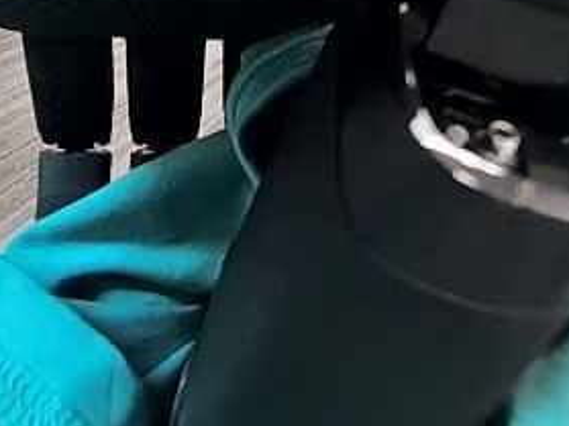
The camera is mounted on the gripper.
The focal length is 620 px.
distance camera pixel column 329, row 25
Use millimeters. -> Maybe 77 mm.
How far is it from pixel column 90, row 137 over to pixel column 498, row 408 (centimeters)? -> That's roughly 9.5 cm.
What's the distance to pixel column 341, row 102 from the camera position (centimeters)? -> 6.7 cm from the camera.
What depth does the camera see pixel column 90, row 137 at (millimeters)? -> About 134 mm from the camera.
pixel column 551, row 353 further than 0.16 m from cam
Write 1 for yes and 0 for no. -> 0
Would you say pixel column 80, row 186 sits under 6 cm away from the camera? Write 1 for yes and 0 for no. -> 0
